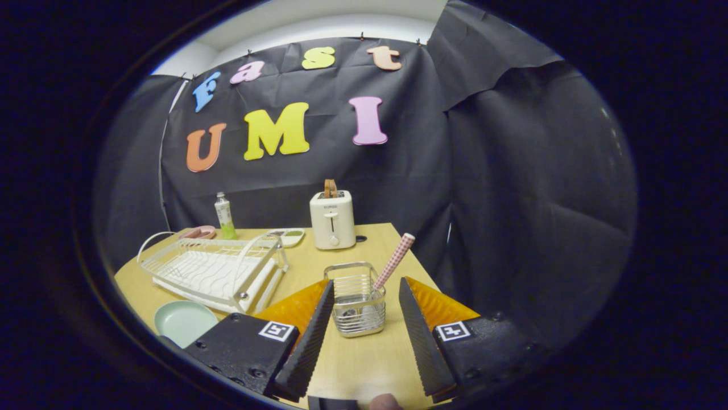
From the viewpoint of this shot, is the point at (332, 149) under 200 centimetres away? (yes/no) Yes
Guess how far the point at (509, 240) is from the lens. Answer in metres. 0.468 metres
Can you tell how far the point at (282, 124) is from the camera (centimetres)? 71.2 centimetres
